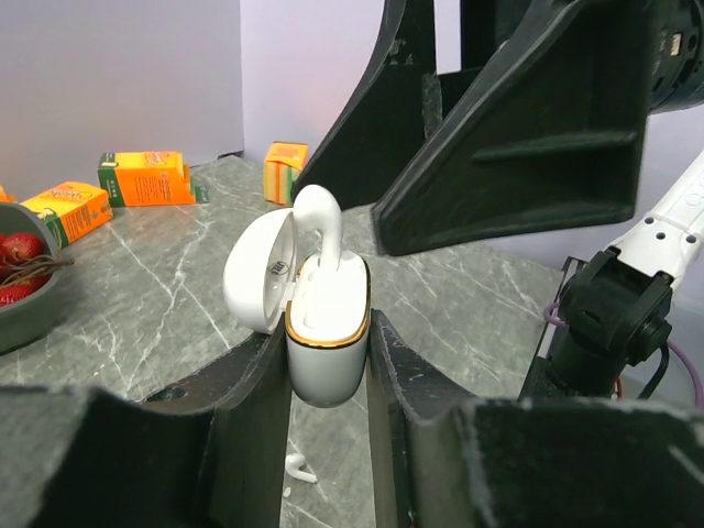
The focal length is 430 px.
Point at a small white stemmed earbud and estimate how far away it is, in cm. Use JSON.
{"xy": [316, 209], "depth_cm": 13.1}
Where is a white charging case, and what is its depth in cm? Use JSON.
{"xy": [326, 310], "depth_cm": 11.7}
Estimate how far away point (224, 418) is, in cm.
6.2
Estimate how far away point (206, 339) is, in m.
0.474
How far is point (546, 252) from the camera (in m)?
0.718
